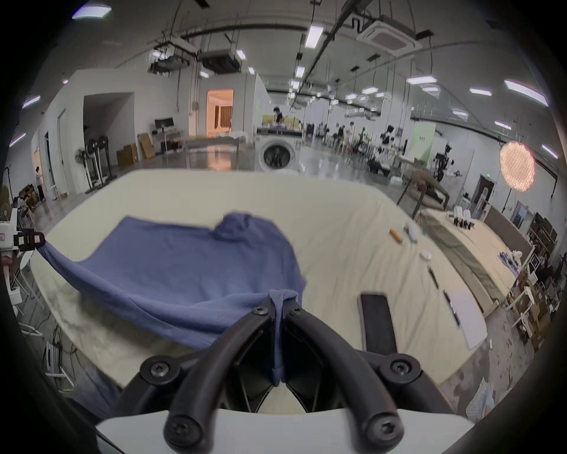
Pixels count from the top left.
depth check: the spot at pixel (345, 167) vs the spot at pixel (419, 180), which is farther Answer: The spot at pixel (345, 167)
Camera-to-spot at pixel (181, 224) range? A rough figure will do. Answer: Approximately 0.5 m
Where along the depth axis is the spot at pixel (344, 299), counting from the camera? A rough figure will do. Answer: Approximately 0.3 m
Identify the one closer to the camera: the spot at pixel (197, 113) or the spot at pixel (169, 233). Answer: The spot at pixel (169, 233)
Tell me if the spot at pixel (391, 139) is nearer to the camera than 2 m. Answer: No
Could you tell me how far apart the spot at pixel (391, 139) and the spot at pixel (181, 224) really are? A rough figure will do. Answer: Approximately 5.3 m
